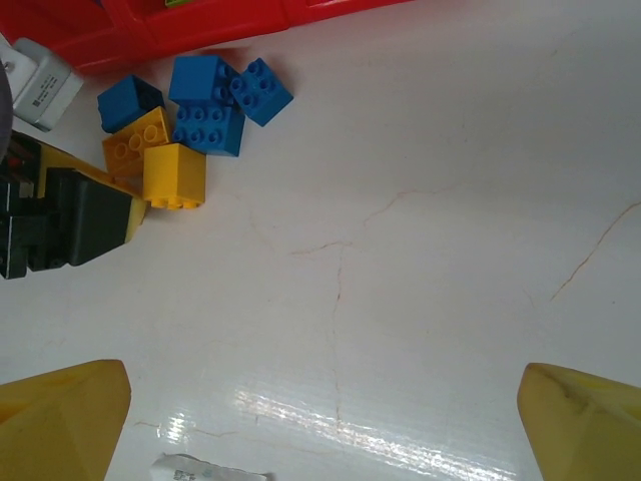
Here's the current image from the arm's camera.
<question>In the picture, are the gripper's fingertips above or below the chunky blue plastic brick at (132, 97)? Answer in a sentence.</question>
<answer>The gripper's fingertips appear below the chunky blue plastic brick at (132, 97) in the picture.</answer>
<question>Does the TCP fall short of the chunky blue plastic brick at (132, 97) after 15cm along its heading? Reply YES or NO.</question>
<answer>YES</answer>
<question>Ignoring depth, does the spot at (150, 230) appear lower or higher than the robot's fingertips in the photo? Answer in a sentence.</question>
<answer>In the photo, the spot at (150, 230) appears higher than the robot's fingertips.</answer>
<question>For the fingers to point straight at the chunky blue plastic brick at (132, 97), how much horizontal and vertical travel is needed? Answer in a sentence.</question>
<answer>The offset is 14.6cm to the left and 3.6cm up.</answer>
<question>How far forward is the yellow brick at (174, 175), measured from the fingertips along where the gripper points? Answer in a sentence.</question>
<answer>I'd say 19.7cm.</answer>
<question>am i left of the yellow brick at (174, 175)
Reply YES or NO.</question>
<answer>NO</answer>
